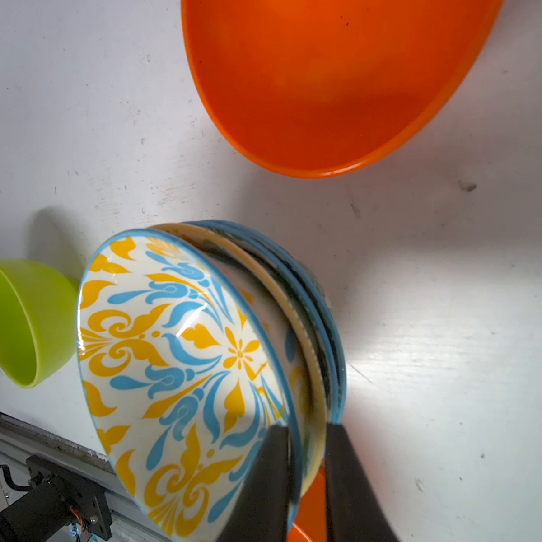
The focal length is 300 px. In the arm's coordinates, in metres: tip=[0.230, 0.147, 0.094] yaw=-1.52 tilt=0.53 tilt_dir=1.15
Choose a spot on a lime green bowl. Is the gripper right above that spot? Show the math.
Lime green bowl: pixel (25, 296)
Going straight down, the gripper lands at: (305, 441)
Gap right in the image ~ -0.265 m
Gap up in the image ~ -0.007 m, ignoring height (the point only appears above the landing spot because of the viewpoint)
Image right, in the arm's axes = (cos(yaw), sin(yaw)) = (cos(-1.52), sin(-1.52)) = (0.051, -0.999)
Image up, in the arm's axes = (-sin(yaw), cos(yaw)) = (0.999, 0.051)
Move = gap right * image right + gap up * image up = -0.265 * (0.051, -0.999) + (-0.007) * (0.999, 0.051) = (-0.021, 0.264) m
Goal = tip + move = (0.230, 0.147) + (-0.021, 0.264) = (0.209, 0.411) m
Length of the move = sqrt((-0.021)**2 + 0.264**2) = 0.265 m
Lined up (within 0.02 m)? 0.265 >= 0.02, so no
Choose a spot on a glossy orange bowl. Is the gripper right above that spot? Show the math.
Glossy orange bowl: pixel (323, 80)
Going straight down, the gripper lands at: (305, 441)
Gap right in the image ~ -0.028 m, ignoring height (the point only appears right of the landing spot because of the viewpoint)
Gap up in the image ~ 0.118 m
Image right, in the arm's axes = (cos(yaw), sin(yaw)) = (cos(-1.52), sin(-1.52)) = (0.051, -0.999)
Image up, in the arm's axes = (-sin(yaw), cos(yaw)) = (0.999, 0.051)
Move = gap right * image right + gap up * image up = -0.028 * (0.051, -0.999) + 0.118 * (0.999, 0.051) = (0.116, 0.034) m
Goal = tip + move = (0.230, 0.147) + (0.116, 0.034) = (0.346, 0.181) m
Length of the move = sqrt(0.116**2 + 0.034**2) = 0.121 m
Lined up (within 0.02 m)? 0.121 >= 0.02, so no
